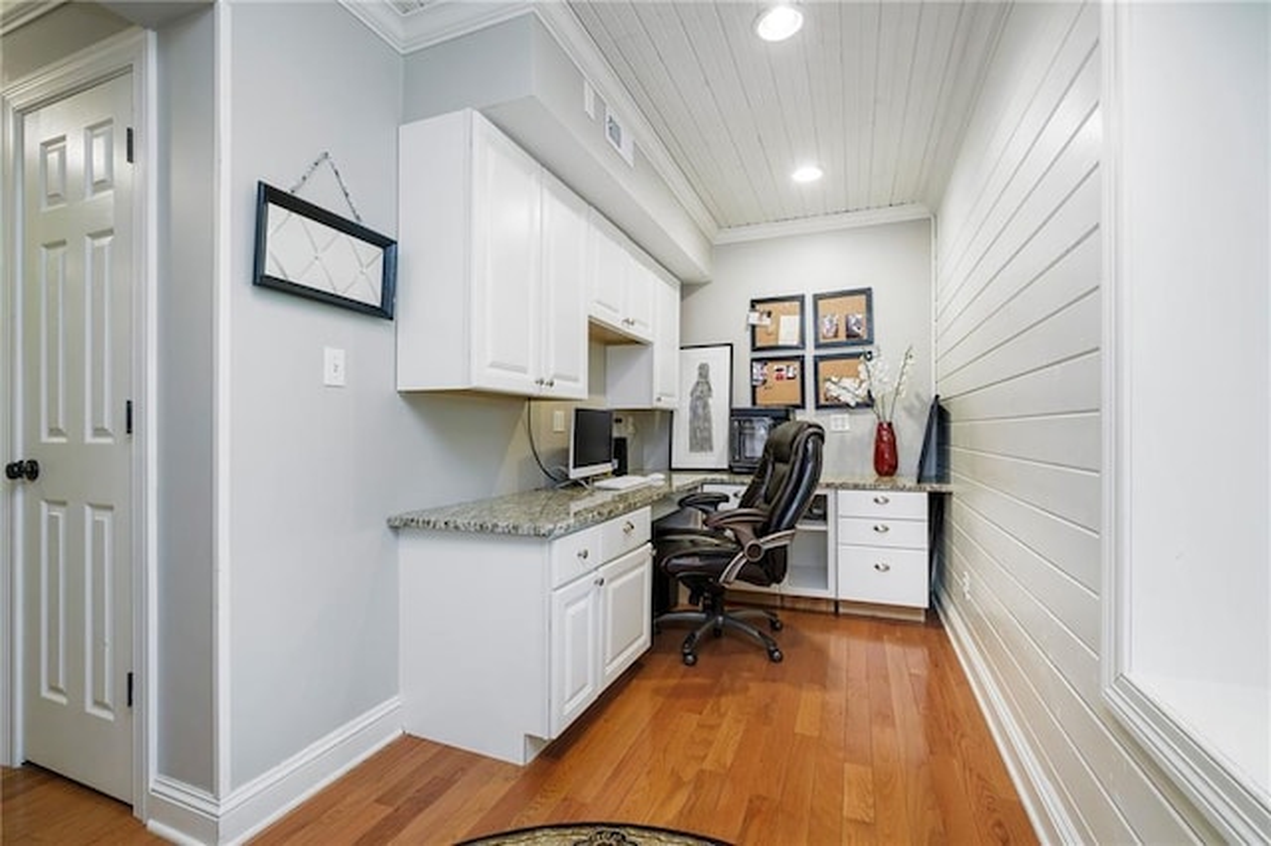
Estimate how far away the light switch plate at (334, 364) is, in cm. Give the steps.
Edge pixels: (334, 347), (334, 386)
True span ~ 12.0 cm
Span in pixels = 386 - 347 = 39 px
Focal length ~ 540 px
Distance = focal length * true span / span in pixels = 540 * 12.0 / 39 = 166.2 cm
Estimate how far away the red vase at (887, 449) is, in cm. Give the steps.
Edge pixels: (885, 421), (885, 478)
True span ~ 35.0 cm
Span in pixels = 478 - 421 = 57 px
Distance = focal length * true span / span in pixels = 540 * 35.0 / 57 = 331.6 cm
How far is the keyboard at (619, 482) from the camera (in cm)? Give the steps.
Edge pixels: (594, 486), (651, 480)
True span ~ 29.6 cm
Span in pixels = sqrt((651 - 594)**2 + (486 - 480)**2) = 57 px
Distance = focal length * true span / span in pixels = 540 * 29.6 / 57 = 280.4 cm
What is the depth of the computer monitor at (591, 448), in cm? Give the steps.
Edge pixels: (589, 408), (587, 478)
True span ~ 35.8 cm
Span in pixels = sqrt((589 - 587)**2 + (478 - 408)**2) = 70 px
Distance = focal length * true span / span in pixels = 540 * 35.8 / 70 = 276.2 cm
